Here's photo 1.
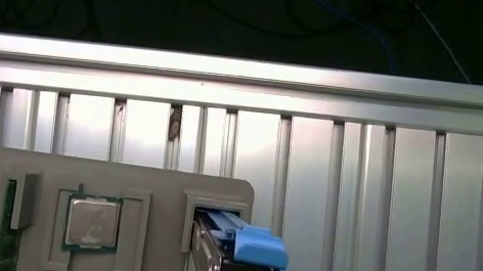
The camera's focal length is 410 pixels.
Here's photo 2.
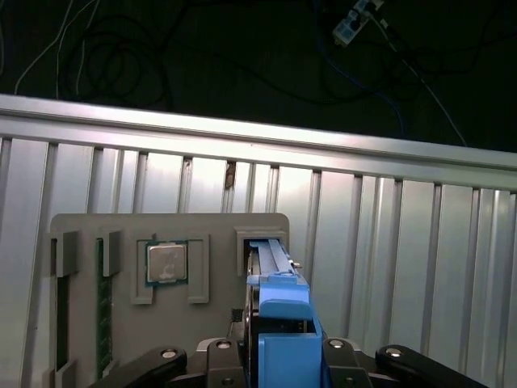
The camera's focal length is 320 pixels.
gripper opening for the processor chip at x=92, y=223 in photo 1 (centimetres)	3.2
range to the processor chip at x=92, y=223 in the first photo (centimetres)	26.8
